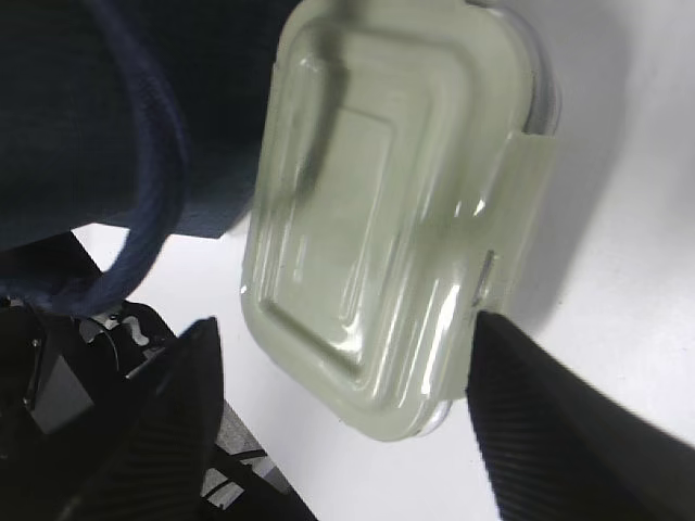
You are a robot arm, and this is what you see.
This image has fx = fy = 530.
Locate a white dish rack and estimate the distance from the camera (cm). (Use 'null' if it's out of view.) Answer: null
distance from camera to the lunch box at (392, 195)? (Use 'null' if it's out of view.) Answer: roughly 17.2 cm
